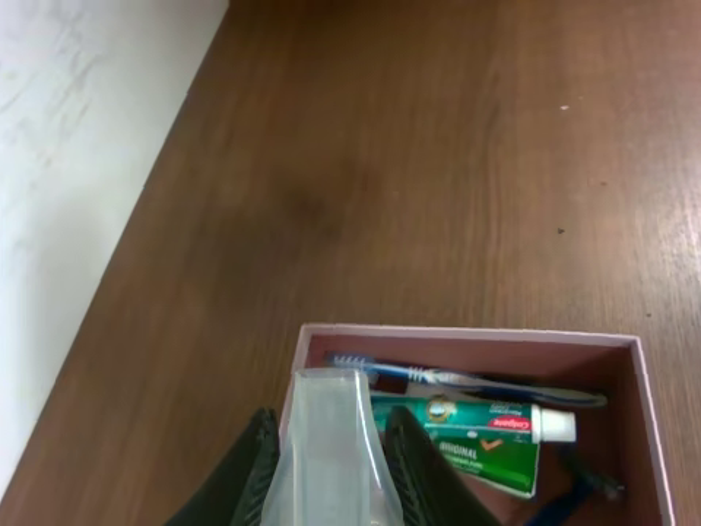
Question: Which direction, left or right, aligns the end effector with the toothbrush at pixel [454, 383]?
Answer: right

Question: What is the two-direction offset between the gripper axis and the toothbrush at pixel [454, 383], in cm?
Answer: 8.1 cm to the right; 14.5 cm down

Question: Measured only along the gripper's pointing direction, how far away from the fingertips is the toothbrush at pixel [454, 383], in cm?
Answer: approximately 18.6 cm

